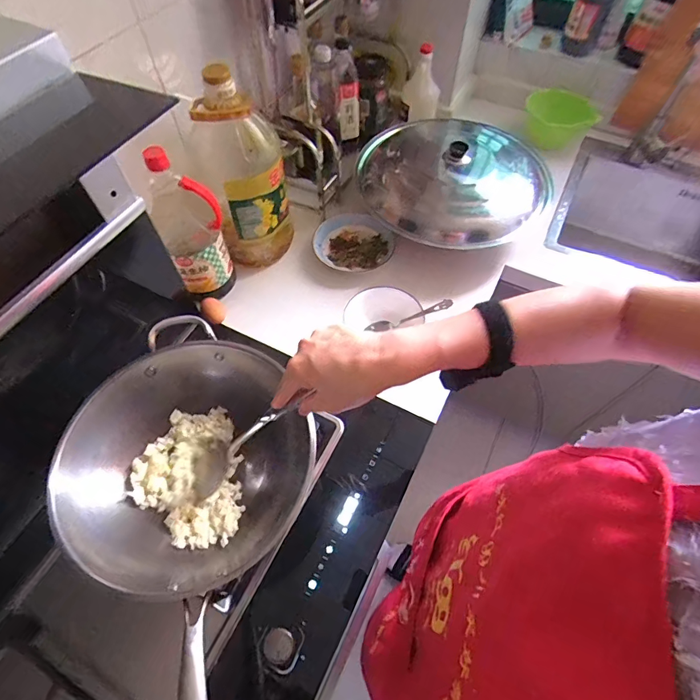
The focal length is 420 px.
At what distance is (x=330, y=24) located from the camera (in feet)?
2.78

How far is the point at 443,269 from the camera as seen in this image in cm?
84.9

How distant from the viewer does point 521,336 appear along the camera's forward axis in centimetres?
38.2

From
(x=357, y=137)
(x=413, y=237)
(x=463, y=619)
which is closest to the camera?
(x=463, y=619)

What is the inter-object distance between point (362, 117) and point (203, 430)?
0.82 meters

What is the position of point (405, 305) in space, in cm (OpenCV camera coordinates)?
(10.0, -8.0, 75.6)

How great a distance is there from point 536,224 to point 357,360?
701 mm

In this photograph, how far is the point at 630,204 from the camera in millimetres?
1073

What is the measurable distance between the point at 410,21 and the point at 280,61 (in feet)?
1.59

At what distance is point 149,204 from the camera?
0.66m

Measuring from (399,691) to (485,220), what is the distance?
2.475ft

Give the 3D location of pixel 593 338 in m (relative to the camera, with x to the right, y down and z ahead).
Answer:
(0.222, -0.011, 0.382)

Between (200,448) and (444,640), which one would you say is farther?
(200,448)

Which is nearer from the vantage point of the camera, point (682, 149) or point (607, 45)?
point (682, 149)

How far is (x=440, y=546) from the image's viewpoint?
497 mm

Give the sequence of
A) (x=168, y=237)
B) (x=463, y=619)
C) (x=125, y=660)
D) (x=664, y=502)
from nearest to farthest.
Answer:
1. (x=664, y=502)
2. (x=463, y=619)
3. (x=125, y=660)
4. (x=168, y=237)

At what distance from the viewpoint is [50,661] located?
1.780 ft

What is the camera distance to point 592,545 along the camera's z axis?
236mm

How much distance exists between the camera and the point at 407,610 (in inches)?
19.99

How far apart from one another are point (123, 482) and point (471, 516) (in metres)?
0.47

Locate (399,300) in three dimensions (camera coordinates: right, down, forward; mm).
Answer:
(89, -90, 758)

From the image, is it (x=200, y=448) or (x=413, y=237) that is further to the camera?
(x=413, y=237)

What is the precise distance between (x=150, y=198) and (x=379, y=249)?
0.44m
